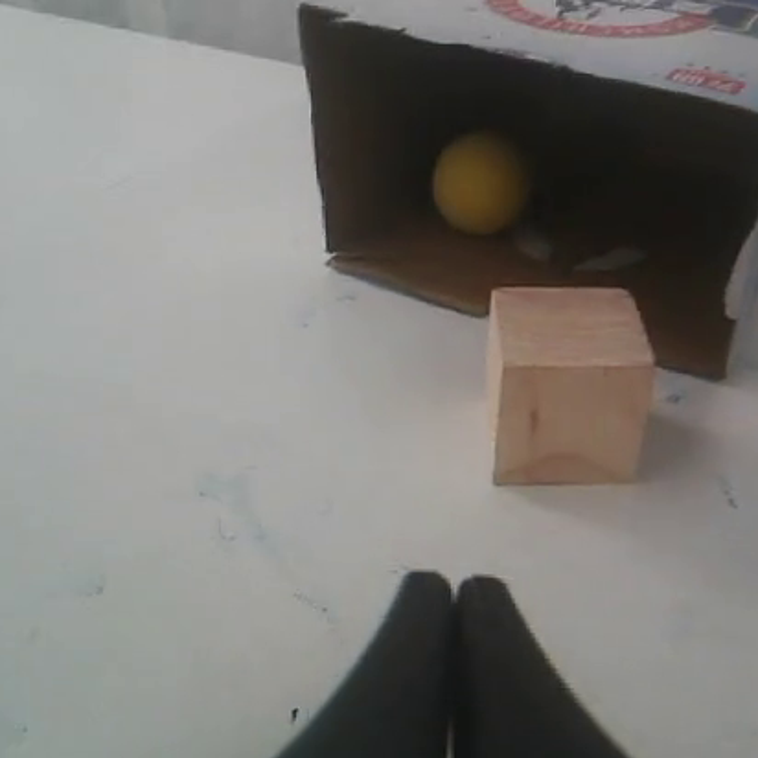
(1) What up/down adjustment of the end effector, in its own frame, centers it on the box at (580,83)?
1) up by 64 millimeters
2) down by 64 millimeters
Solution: 1)
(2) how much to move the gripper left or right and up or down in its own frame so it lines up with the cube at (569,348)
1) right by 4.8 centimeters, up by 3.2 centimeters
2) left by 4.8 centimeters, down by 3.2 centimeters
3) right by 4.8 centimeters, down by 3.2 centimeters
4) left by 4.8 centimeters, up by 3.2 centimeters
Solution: 3)
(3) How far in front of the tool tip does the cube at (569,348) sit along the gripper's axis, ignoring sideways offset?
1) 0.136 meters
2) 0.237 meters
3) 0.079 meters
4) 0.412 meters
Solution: 2)
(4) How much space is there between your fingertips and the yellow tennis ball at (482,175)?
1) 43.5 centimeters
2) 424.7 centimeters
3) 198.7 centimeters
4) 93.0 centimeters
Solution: 1)
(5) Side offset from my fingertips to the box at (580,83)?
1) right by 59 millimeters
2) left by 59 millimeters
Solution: 1)
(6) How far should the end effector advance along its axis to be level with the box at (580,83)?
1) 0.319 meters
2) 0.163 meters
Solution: 1)
